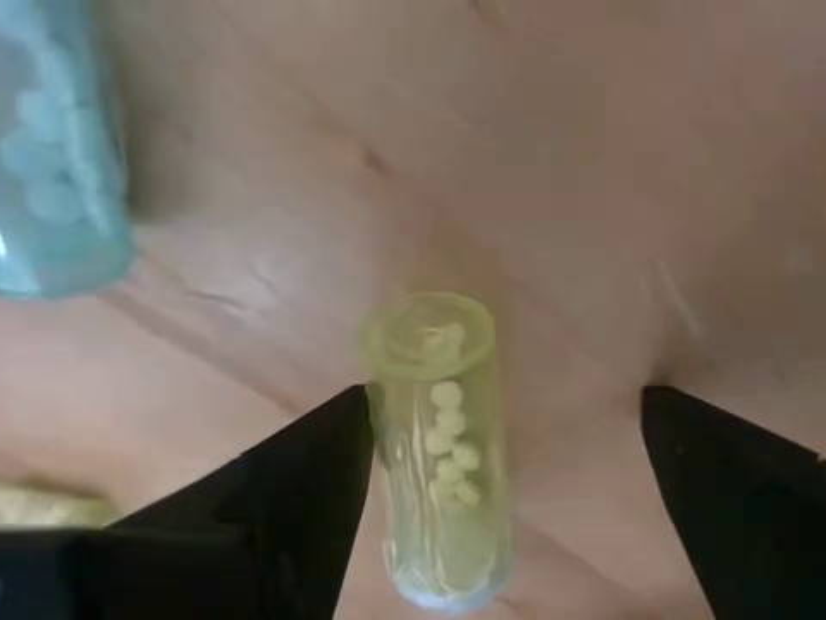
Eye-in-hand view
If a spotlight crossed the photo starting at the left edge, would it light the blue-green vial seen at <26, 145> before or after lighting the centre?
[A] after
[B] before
[B]
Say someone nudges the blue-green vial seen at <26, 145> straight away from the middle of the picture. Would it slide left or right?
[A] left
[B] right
[A]
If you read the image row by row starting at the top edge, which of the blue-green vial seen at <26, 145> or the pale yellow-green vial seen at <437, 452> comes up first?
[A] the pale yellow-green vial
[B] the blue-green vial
[B]
